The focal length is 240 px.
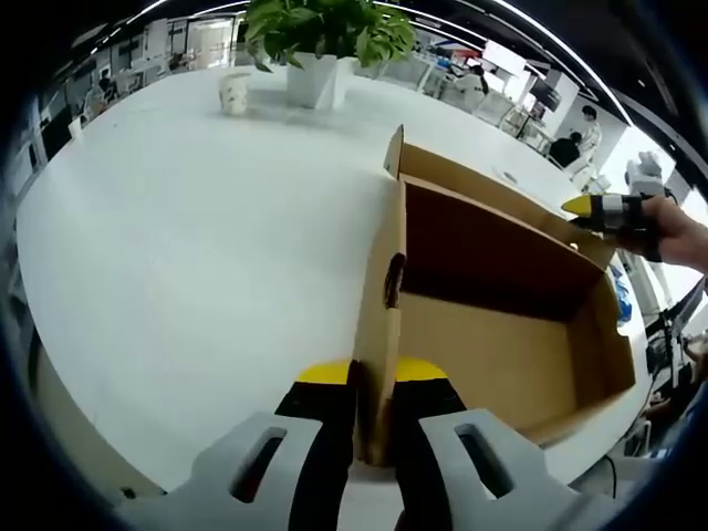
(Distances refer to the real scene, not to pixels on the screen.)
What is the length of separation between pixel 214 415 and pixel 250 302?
9.2cm

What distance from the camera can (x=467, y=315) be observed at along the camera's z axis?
19.4cm

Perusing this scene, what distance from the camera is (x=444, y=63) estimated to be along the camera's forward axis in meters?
3.777

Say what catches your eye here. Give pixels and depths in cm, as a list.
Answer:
- white tabletop (188,243): 17.6 cm

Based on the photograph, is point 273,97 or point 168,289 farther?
point 273,97

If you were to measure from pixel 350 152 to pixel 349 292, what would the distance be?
9.06 inches

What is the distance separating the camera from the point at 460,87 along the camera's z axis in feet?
6.898

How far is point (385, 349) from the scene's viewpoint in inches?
3.37

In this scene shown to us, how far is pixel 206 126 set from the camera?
31.0 centimetres

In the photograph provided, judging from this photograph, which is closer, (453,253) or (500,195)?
(453,253)

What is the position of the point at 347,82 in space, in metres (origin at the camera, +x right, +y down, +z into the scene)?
(-0.036, -0.395, 0.419)

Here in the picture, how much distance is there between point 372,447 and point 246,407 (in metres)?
0.101

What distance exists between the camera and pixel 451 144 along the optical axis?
1.514 ft

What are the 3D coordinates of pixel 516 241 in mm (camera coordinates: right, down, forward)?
(128, -14, 168)

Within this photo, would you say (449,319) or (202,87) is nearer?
(449,319)

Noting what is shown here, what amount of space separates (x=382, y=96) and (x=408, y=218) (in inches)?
25.04

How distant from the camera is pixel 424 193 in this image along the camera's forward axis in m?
0.149

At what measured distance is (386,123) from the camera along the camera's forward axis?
439 mm
